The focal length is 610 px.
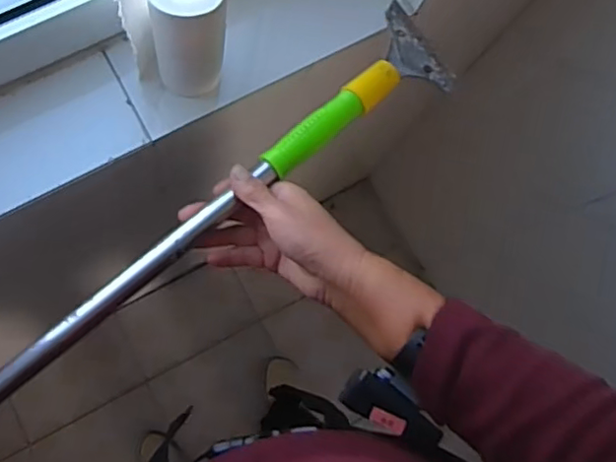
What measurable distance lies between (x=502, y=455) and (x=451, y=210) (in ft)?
3.02

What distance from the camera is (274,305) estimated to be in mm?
1500

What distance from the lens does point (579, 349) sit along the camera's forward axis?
41.73 inches

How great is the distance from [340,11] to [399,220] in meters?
0.77

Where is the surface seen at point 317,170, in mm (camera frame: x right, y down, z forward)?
(16, -124, 1255)

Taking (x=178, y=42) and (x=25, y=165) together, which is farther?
(x=25, y=165)

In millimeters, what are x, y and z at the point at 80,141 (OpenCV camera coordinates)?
(-215, -85, 547)

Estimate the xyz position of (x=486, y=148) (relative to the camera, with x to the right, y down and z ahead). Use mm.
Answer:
(318, -155, 1175)

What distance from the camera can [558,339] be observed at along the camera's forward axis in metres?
1.13

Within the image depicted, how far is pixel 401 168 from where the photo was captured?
1.43 m

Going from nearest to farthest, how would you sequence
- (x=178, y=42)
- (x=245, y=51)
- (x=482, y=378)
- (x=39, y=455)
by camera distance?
(x=482, y=378) → (x=178, y=42) → (x=245, y=51) → (x=39, y=455)

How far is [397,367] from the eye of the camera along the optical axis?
0.46 meters

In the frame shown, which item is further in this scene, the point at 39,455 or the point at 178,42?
the point at 39,455

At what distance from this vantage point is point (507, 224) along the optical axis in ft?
3.86

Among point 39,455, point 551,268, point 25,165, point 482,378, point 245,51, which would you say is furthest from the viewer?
point 39,455

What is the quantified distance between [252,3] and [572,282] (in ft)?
2.21

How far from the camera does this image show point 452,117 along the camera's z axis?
122.6 cm

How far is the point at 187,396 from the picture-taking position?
1.34 meters

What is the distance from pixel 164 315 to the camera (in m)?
1.35

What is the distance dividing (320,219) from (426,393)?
0.468ft

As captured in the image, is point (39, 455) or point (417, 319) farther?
point (39, 455)

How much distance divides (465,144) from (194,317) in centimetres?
69.6

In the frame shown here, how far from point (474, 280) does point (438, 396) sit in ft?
2.93
